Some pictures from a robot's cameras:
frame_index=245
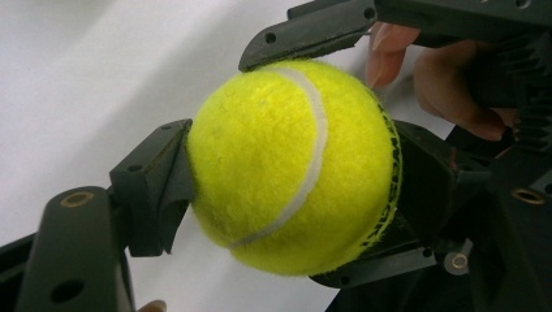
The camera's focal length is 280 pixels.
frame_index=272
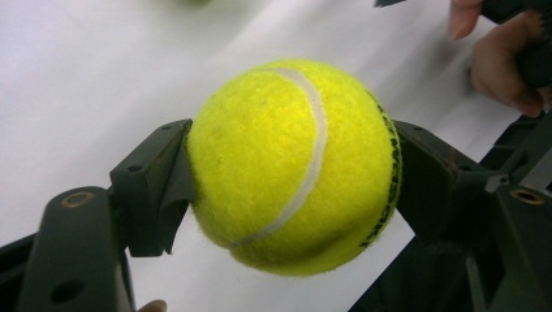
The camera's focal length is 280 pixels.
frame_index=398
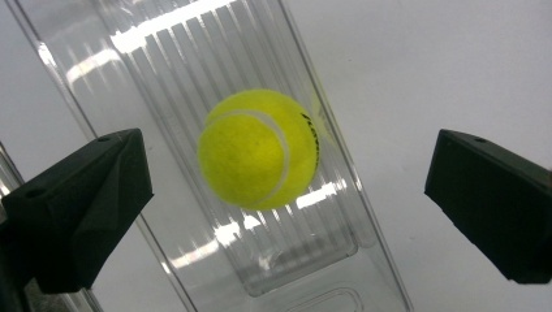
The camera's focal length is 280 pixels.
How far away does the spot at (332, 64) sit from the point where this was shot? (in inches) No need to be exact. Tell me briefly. It's roughly 7 in from the lens.
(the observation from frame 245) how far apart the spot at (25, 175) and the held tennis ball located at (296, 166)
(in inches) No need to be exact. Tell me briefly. Around 5 in.
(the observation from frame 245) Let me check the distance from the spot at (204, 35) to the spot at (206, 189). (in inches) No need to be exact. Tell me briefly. Looks like 4 in.
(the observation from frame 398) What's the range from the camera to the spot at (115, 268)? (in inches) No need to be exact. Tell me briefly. Approximately 8 in.
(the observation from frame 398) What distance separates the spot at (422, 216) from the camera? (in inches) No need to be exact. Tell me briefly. 8 in or so.
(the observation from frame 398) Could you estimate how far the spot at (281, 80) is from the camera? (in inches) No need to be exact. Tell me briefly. It's 7 in away.
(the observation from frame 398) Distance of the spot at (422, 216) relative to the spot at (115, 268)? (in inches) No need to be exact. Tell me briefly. I get 9 in.
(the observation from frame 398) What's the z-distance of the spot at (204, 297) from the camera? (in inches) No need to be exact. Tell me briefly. 8 in, roughly.
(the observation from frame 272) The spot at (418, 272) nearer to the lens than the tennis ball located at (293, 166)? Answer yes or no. No
